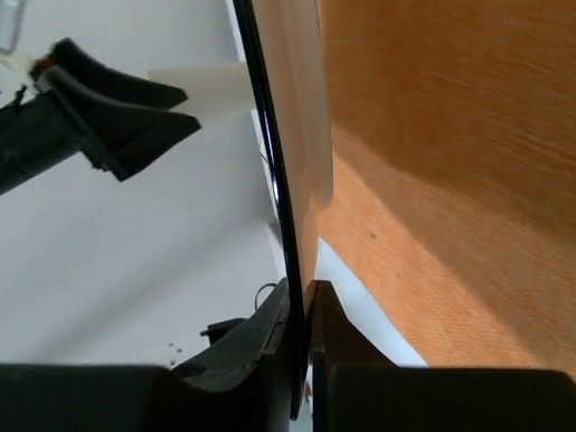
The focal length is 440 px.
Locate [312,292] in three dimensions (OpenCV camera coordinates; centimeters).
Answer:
(0.7, 2.2, 12.3)

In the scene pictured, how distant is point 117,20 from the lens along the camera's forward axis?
2.162 feet

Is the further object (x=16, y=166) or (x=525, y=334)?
(x=16, y=166)

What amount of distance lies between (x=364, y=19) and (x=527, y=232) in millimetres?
128

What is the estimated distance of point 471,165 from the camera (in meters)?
0.154

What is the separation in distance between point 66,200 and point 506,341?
0.720m

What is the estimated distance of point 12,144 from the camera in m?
0.389

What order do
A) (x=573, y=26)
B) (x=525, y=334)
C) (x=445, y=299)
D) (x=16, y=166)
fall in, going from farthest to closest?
(x=16, y=166), (x=445, y=299), (x=525, y=334), (x=573, y=26)

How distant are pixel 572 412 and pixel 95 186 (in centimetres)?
77.7

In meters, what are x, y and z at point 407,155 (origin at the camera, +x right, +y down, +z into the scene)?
(0.054, -0.028, 0.197)

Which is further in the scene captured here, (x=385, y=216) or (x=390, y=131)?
(x=385, y=216)

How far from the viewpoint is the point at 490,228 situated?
0.496 feet

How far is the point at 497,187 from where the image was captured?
0.470 ft

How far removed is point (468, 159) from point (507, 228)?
0.096 ft

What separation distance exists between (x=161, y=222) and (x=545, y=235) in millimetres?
717

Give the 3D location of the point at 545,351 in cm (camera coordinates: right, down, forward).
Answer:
(8.5, 4.5, 13.7)

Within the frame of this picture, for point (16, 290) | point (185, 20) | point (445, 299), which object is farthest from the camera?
point (16, 290)

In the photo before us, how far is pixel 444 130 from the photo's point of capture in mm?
165

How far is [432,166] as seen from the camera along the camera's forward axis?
0.179 meters

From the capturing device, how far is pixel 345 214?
29.3 cm

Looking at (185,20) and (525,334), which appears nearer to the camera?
(525,334)

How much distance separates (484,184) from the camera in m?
0.149
